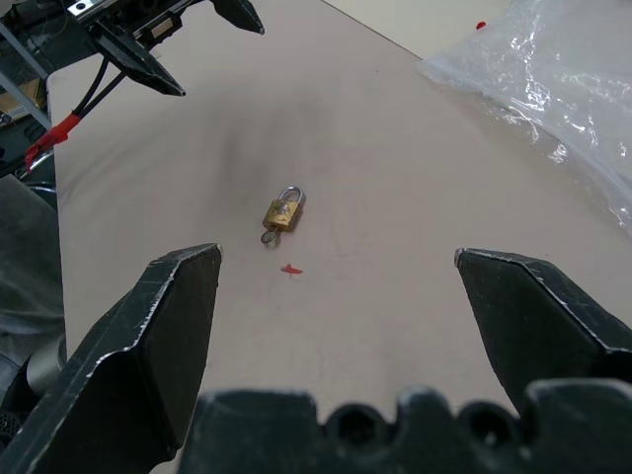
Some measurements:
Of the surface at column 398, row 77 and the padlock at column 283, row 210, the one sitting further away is the surface at column 398, row 77.
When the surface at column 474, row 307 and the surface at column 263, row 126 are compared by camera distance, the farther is the surface at column 263, row 126.
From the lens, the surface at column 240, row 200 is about 31.8 cm away.
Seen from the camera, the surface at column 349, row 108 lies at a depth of 35.6 cm.
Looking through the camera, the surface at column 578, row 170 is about 25.0 cm away.
